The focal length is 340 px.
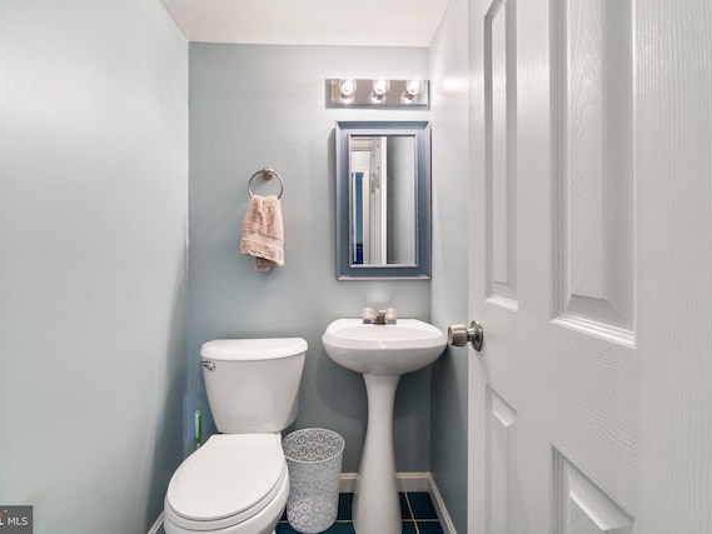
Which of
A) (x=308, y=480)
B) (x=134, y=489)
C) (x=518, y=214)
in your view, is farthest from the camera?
(x=308, y=480)

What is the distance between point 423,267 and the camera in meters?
1.70

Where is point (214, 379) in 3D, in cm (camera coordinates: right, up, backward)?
(-60, -48, -142)

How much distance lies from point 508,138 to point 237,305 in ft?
4.68

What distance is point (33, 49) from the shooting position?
759 mm

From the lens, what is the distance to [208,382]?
1428 mm

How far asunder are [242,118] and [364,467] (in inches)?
67.4

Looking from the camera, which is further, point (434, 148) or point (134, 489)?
point (434, 148)

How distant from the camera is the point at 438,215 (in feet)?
5.12

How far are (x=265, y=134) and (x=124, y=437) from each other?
138 centimetres

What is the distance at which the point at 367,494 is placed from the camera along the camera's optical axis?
55.2 inches

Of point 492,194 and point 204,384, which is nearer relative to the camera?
point 492,194

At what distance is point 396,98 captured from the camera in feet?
5.50

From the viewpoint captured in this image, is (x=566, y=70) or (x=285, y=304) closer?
(x=566, y=70)

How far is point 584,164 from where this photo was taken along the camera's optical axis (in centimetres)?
40

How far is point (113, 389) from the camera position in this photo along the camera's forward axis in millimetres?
1044

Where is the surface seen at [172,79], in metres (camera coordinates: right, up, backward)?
(-0.81, 0.82, -1.44)

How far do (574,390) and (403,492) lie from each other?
160 cm

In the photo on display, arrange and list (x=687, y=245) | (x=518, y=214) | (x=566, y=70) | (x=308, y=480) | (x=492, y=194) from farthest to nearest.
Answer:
1. (x=308, y=480)
2. (x=492, y=194)
3. (x=518, y=214)
4. (x=566, y=70)
5. (x=687, y=245)

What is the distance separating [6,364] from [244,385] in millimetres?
815

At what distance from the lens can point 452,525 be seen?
4.42ft

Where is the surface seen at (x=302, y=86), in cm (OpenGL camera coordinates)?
(-27, 89, -166)

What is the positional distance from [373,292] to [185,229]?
97 cm
